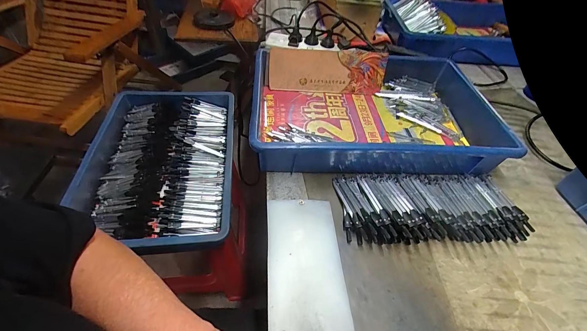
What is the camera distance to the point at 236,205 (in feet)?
3.63

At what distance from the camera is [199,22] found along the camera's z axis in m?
0.78

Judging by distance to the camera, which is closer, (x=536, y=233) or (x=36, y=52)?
(x=536, y=233)

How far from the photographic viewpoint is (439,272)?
34.7cm

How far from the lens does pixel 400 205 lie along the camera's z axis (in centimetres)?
36.9

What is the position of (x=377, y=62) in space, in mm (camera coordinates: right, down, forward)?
(169, -206, 530)

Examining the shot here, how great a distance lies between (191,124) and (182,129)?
1.10 inches

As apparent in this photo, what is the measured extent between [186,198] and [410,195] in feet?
1.35

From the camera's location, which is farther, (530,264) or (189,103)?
(189,103)

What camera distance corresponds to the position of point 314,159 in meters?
0.42

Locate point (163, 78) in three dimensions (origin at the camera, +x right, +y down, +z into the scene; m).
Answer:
(-0.610, -0.406, 1.236)

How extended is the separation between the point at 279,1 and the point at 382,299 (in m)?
0.77

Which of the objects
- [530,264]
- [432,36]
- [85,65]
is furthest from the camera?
[85,65]

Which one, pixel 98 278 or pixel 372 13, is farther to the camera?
pixel 372 13

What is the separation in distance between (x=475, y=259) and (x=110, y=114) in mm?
759

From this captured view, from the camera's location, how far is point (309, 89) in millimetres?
558

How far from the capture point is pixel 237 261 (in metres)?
0.80

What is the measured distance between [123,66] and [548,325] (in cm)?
135.1

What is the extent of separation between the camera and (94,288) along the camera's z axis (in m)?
0.24

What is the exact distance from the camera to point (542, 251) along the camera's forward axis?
374mm

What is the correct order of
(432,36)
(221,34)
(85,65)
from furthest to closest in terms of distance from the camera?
1. (85,65)
2. (221,34)
3. (432,36)

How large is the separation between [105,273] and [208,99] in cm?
51.0

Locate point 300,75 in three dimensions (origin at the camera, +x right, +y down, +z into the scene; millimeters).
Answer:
(15, -182, 534)
